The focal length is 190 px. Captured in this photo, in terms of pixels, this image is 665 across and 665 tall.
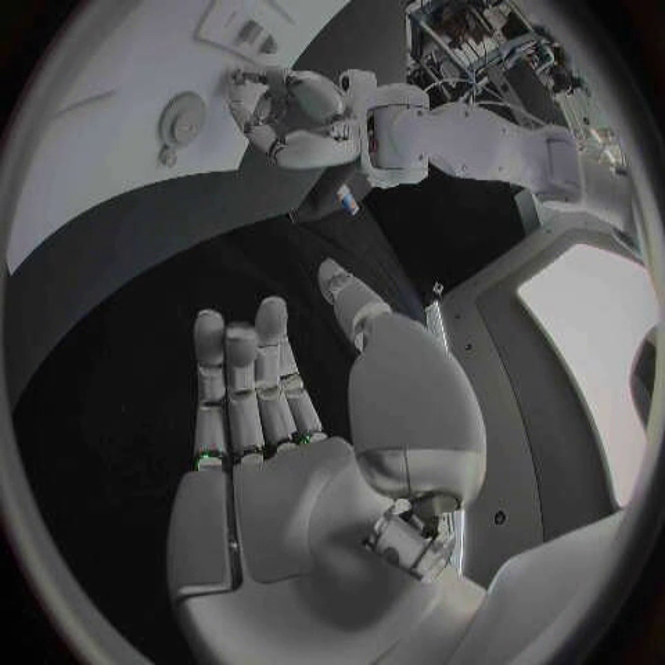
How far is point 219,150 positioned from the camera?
0.612 feet
